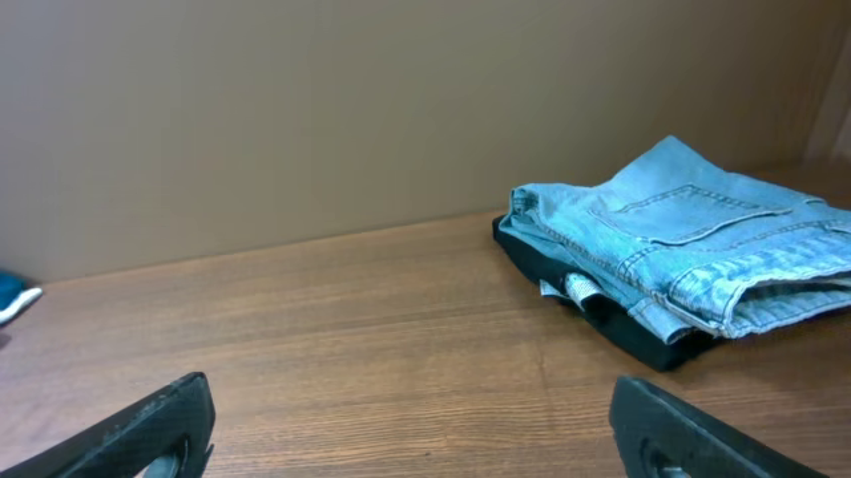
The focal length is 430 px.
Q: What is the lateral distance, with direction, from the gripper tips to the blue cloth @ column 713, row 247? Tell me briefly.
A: It's 21.8 cm right.
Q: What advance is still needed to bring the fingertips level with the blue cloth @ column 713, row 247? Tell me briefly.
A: The blue cloth @ column 713, row 247 is 21.9 cm ahead.
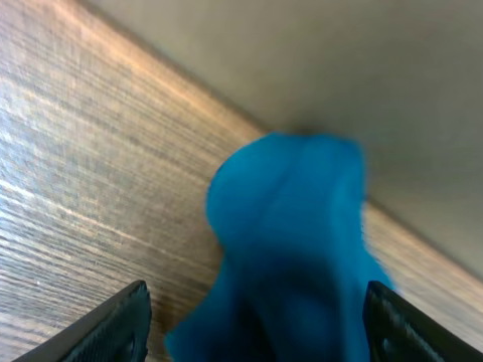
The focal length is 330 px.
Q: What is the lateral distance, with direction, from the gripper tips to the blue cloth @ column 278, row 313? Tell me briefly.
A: It's 0.7 cm right.
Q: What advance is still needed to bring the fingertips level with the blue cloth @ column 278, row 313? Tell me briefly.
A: The blue cloth @ column 278, row 313 is 1.3 cm ahead.
